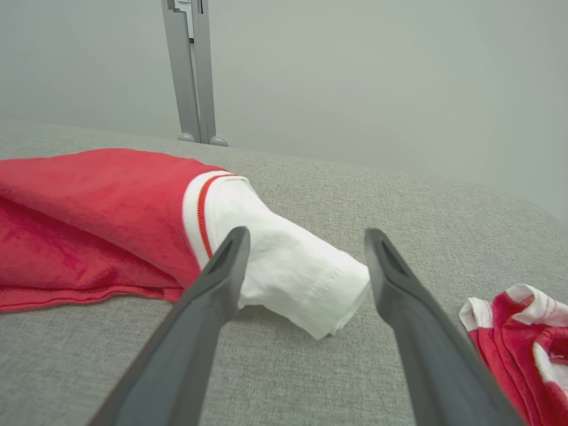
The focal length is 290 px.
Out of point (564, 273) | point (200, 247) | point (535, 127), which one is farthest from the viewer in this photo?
point (535, 127)

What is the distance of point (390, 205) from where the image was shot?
27.8cm

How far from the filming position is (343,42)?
0.507 meters

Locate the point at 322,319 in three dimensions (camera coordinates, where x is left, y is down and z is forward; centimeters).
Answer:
(-1.7, 4.7, 12.9)

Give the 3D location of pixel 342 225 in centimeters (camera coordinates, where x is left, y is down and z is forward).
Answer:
(-4.8, 1.0, 24.1)

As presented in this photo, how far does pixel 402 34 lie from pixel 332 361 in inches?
21.42

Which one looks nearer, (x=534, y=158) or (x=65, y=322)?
(x=65, y=322)

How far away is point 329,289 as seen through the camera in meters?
0.123

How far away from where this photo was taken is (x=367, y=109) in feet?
1.884

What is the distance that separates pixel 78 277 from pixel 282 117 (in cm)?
51.1

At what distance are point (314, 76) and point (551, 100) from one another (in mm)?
462

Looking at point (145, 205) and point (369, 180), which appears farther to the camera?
point (369, 180)

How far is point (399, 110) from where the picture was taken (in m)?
0.567

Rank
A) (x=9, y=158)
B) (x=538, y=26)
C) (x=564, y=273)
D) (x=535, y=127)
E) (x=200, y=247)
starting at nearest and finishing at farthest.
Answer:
(x=200, y=247) < (x=564, y=273) < (x=9, y=158) < (x=538, y=26) < (x=535, y=127)

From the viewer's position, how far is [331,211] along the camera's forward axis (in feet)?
0.837

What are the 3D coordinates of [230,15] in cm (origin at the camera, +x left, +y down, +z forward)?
(9.3, -34.4, 50.1)

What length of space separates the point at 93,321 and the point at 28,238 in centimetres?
6.1

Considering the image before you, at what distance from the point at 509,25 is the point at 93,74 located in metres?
0.773

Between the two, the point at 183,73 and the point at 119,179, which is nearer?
the point at 119,179

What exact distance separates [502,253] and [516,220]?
0.075 m

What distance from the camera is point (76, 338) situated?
151 millimetres

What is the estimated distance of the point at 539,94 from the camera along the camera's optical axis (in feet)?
1.718

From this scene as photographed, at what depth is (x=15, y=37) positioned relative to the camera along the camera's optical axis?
54.5 centimetres
